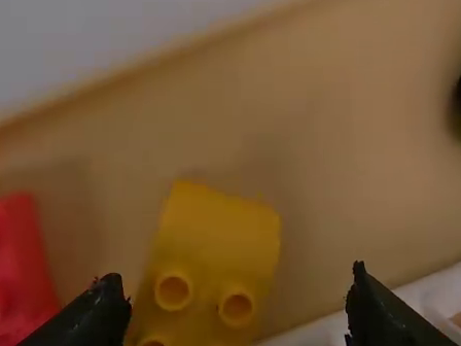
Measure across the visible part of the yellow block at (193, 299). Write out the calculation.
True size ~ 3.0 cm
Opposite edges: (141, 283), (258, 320)
Apparent size = sqrt((258 - 141)**2 + (320 - 283)**2) = 123 px
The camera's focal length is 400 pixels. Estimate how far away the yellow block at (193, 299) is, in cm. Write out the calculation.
Depth = focal length * true size / apparent size = 400 * 3.0 / 123 = 9.8 cm
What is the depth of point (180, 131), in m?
0.120
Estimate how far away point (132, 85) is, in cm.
11.7
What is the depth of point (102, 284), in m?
0.083
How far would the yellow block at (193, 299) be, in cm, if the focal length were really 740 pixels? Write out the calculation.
Depth = focal length * true size / apparent size = 740 * 3.0 / 123 = 18.0 cm
